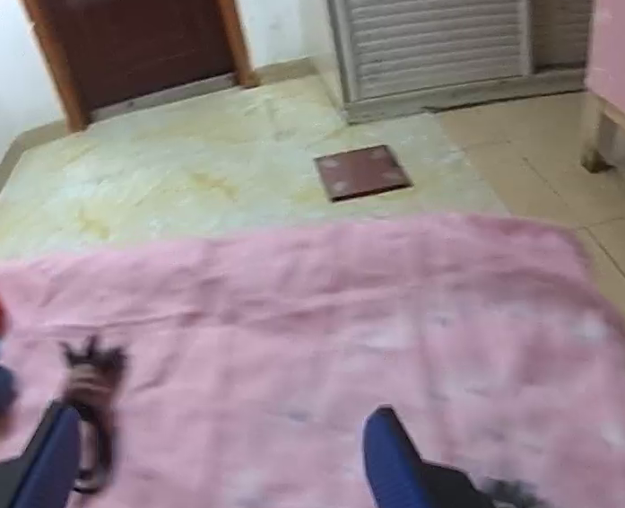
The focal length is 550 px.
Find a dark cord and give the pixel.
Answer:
[96, 411]

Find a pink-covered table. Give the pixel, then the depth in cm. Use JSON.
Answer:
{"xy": [302, 348], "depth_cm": 22.4}

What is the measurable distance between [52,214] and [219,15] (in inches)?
46.62

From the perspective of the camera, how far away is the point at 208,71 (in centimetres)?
248.4

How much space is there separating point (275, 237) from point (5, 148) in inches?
98.52

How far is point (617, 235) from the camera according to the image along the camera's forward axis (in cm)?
138.3

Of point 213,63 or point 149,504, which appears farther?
point 213,63

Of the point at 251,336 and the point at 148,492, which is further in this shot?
the point at 251,336

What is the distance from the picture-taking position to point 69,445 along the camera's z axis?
97 mm

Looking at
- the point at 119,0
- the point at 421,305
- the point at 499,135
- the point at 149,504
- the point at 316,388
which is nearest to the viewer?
the point at 149,504

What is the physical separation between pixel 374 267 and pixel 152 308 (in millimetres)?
104

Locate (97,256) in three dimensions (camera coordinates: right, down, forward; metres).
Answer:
(-0.114, 0.000, 0.279)

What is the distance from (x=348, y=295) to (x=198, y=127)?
2.121 metres

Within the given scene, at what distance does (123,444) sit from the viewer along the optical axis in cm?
19.8

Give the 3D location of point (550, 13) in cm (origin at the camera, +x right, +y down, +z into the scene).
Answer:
(97.9, -95.0, 192.0)

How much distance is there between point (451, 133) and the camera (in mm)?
1906

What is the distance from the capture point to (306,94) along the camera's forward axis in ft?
7.650

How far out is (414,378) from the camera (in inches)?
8.10

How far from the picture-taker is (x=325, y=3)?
1773 millimetres
